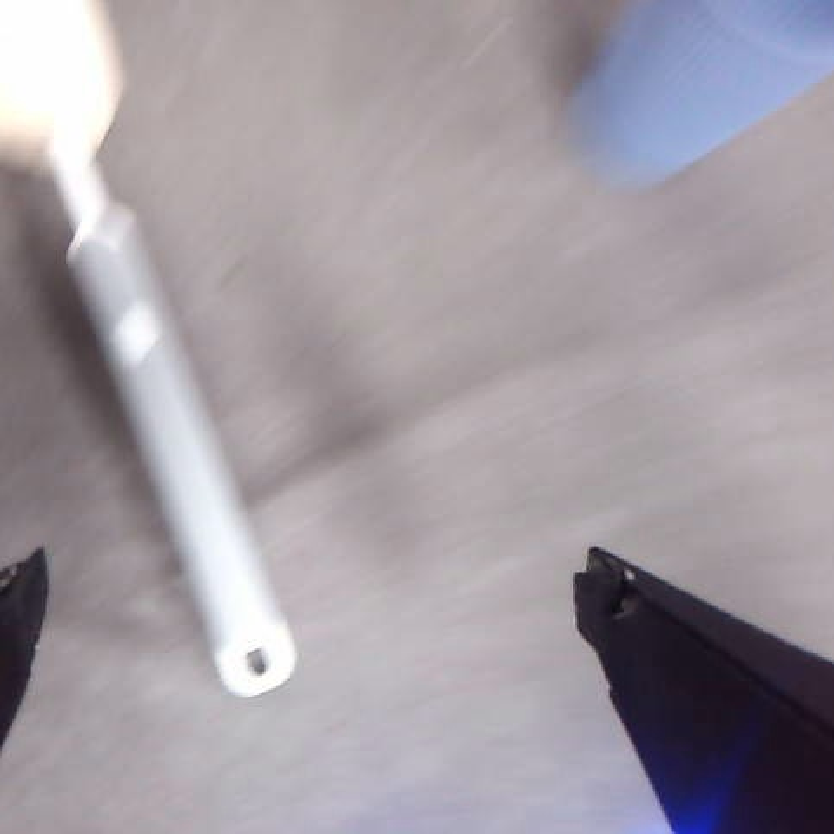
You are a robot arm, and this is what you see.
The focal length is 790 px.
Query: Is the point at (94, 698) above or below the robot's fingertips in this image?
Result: below
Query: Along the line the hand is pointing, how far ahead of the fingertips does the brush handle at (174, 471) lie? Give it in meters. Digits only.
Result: 0.141
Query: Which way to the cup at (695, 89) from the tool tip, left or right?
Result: right
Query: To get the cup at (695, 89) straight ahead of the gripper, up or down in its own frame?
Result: up
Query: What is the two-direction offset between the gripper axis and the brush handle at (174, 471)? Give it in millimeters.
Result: left 50, then down 41
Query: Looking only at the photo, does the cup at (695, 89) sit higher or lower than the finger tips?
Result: higher
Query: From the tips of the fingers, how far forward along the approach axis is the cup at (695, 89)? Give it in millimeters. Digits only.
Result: 192
